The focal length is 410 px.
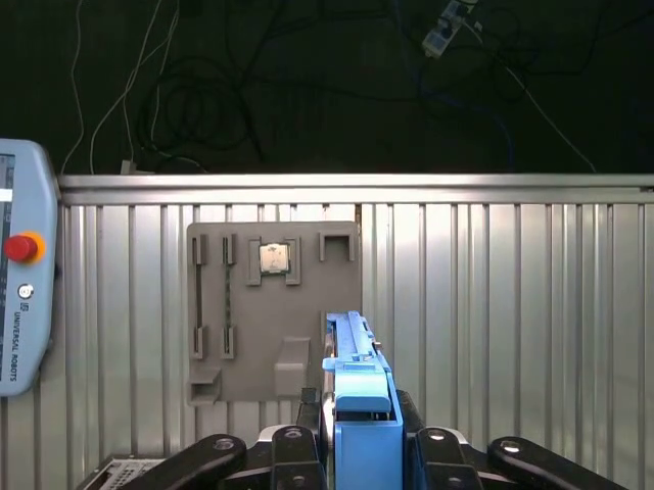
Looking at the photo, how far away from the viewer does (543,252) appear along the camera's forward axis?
503 millimetres

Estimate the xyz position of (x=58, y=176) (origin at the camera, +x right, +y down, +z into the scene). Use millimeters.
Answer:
(-331, -92, 494)

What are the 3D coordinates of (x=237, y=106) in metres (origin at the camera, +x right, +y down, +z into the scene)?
(-0.295, -0.474, 1.328)

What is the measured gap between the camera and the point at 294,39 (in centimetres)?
132.2

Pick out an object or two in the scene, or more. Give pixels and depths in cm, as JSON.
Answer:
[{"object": "rounded light-grey pendant", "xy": [20, 296], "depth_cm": 45.6}, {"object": "small square metallic chip", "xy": [274, 258], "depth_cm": 47.7}]

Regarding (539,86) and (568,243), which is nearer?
(568,243)

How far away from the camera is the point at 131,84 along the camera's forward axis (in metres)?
1.333

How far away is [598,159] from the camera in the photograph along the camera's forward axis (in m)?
1.344

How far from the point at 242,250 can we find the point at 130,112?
1111 millimetres

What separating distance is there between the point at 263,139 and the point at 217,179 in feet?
2.885

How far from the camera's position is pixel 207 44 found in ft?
4.355

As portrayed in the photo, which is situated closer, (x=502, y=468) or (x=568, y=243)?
(x=502, y=468)

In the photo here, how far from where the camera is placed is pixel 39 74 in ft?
4.378

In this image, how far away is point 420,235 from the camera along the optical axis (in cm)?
50.1

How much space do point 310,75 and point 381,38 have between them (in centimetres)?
26.5

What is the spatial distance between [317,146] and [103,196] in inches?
35.89

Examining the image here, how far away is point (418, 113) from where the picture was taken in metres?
1.331

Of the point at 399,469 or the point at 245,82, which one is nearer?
the point at 399,469
